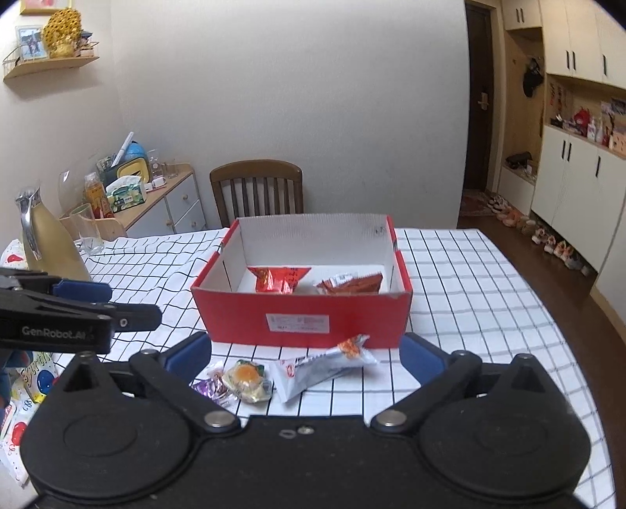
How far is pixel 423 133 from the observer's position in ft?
3.614

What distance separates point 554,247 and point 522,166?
36.33 inches

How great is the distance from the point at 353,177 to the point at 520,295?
3.111 feet

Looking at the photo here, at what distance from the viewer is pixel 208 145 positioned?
117.5cm

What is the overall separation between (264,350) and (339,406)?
0.136 m

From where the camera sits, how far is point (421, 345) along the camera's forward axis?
10.7 centimetres

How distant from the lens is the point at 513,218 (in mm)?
2110

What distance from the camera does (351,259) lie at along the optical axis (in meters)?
0.540

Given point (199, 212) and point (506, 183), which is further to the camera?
point (506, 183)

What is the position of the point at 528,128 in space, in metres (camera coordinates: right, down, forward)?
(2.255, -1.413, 2.064)

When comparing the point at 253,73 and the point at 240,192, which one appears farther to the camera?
the point at 240,192

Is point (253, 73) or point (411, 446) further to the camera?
point (253, 73)

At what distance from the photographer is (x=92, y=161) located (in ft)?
3.001

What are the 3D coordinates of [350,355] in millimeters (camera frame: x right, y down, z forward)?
(50, 100, 320)

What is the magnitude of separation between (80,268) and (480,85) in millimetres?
3286

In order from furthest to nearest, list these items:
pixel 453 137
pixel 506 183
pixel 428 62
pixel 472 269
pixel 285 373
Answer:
1. pixel 506 183
2. pixel 453 137
3. pixel 428 62
4. pixel 472 269
5. pixel 285 373

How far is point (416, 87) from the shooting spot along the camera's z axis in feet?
3.241

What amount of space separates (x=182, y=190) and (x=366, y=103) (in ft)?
2.805

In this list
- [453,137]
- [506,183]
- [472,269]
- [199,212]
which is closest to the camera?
[472,269]

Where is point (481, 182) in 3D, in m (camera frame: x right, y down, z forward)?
(1.912, -0.930, 2.678)

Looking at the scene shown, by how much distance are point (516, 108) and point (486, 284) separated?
9.292 feet

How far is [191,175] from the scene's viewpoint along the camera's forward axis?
3.972 ft

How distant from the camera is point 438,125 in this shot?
107.2cm
